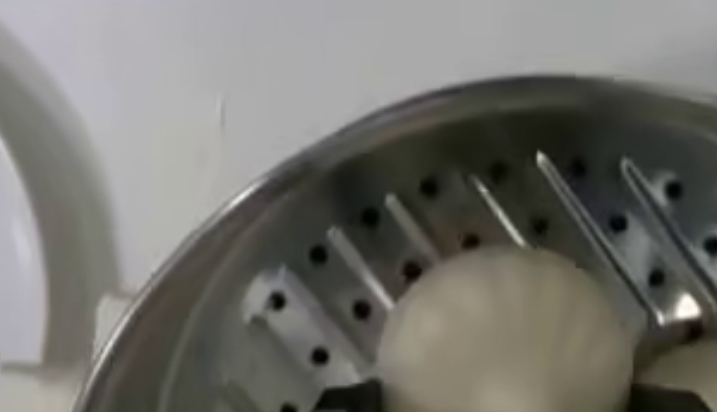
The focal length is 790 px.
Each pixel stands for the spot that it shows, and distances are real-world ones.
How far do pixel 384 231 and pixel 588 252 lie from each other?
2.88 inches

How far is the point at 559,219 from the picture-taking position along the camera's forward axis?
273 millimetres

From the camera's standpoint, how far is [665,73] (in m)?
0.398

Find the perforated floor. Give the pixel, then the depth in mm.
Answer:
[296,331], 290 mm

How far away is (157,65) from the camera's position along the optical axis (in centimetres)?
42.5

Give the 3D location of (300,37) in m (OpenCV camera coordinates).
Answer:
(-0.028, -0.087, 0.415)

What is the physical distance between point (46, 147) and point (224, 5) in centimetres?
12.0

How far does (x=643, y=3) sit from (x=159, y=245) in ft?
0.944

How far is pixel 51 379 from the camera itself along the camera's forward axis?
0.249 metres

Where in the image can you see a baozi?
(507, 350)

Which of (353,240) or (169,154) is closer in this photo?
(353,240)

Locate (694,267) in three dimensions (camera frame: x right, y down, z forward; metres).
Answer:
(0.121, 0.022, 0.269)

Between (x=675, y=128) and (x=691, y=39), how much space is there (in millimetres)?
165

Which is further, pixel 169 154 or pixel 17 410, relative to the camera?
pixel 169 154

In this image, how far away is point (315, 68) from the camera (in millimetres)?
417

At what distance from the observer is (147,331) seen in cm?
23.0

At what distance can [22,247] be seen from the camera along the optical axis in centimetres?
42.9

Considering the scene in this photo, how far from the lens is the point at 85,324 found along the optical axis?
1.479 ft

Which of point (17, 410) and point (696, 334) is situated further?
point (696, 334)
